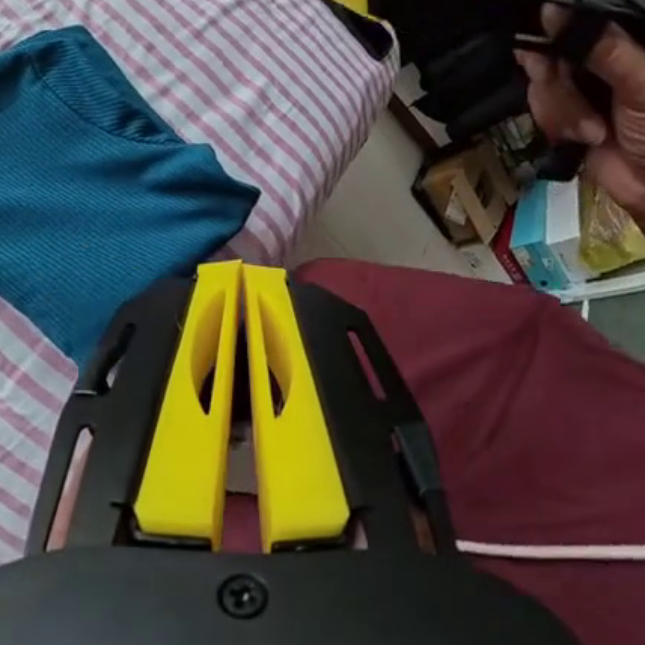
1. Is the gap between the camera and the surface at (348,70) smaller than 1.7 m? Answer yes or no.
Yes
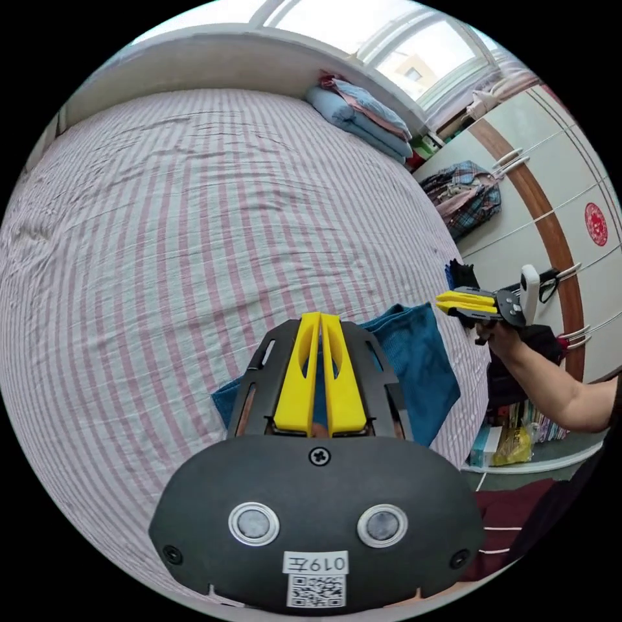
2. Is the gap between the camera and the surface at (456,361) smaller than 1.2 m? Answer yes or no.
Yes
